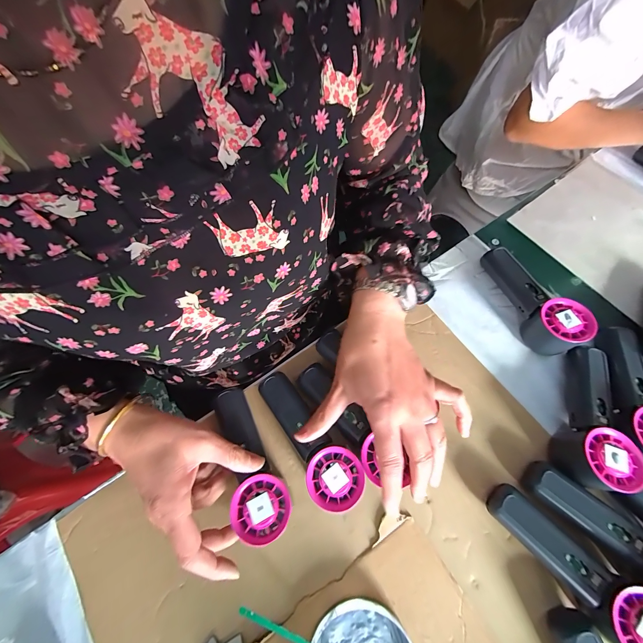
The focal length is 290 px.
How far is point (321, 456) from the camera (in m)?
0.297
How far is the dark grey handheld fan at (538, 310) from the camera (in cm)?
37.7
